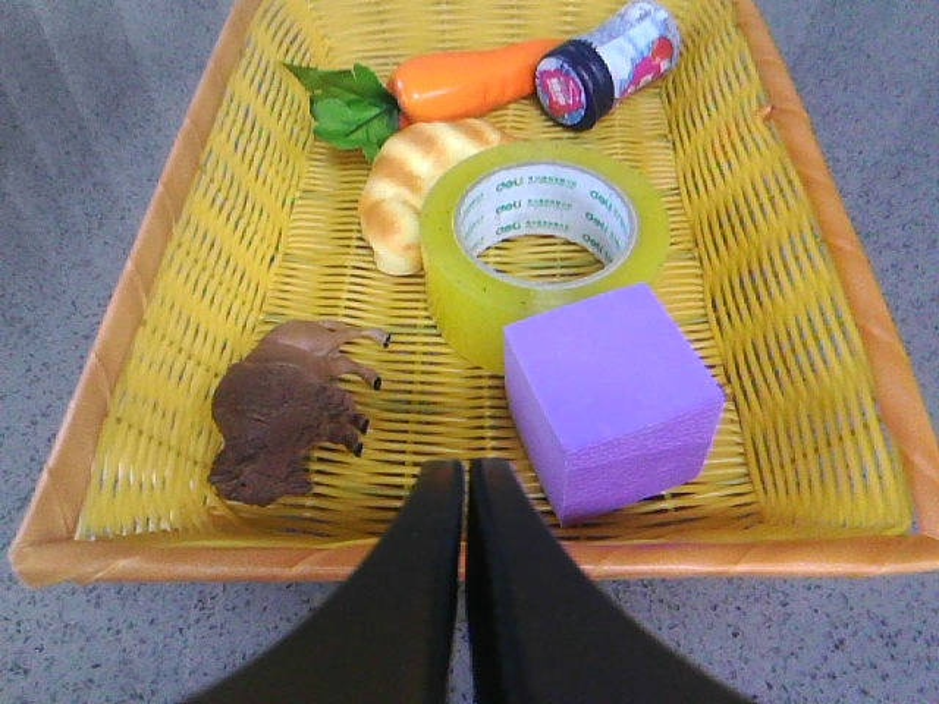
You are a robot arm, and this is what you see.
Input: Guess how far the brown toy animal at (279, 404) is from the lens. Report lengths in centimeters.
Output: Maybe 27.7 cm.
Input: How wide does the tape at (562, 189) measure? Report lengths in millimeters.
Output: My estimate is 114 mm.
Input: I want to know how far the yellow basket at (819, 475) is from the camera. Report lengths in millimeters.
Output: It's about 265 mm away.
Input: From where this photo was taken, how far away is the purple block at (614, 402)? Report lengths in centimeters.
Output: 24.6 cm from the camera.
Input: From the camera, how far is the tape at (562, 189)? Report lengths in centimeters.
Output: About 35.2 cm from the camera.
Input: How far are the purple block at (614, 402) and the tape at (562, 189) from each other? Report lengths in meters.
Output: Roughly 0.141 m.
